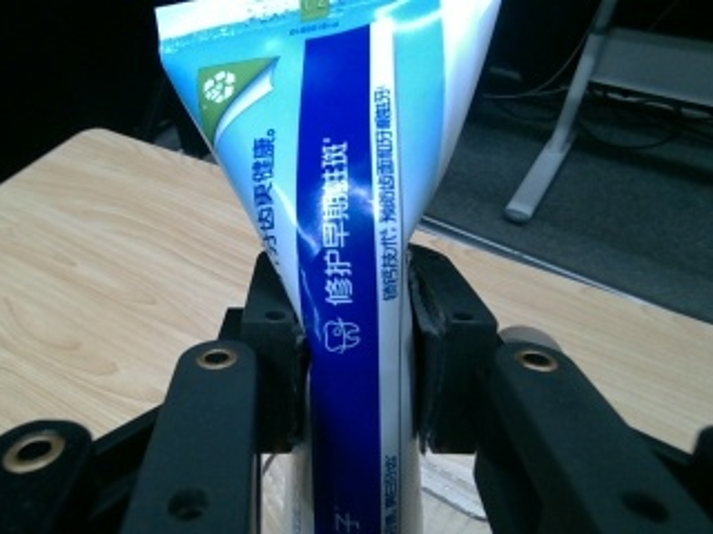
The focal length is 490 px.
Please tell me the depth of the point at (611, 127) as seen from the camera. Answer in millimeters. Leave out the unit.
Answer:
1702
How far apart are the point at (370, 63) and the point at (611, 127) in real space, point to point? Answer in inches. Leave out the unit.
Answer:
73.9
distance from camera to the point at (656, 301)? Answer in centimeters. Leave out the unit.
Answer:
120.7
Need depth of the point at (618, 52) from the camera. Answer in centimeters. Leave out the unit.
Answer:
134.7
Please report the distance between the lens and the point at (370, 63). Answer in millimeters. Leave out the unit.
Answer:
81
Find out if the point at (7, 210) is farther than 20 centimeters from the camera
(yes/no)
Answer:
Yes.
